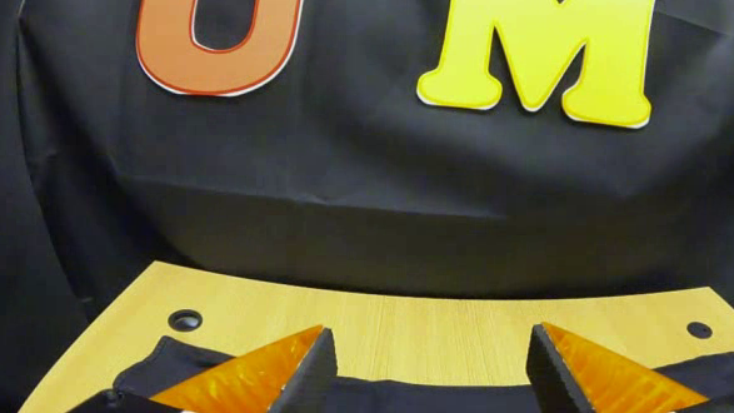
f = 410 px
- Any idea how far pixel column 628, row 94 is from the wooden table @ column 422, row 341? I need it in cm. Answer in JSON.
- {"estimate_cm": 51.3}
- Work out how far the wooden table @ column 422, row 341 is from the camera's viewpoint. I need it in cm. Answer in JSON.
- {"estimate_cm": 54.7}
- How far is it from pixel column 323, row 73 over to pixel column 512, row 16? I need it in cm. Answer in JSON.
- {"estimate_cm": 27.3}
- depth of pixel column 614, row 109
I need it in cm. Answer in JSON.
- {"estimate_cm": 48.4}
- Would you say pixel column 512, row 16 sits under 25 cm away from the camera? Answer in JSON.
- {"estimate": false}
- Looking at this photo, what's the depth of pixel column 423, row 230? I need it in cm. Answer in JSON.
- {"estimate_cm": 58.7}
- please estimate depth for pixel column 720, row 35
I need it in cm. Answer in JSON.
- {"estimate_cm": 40.3}
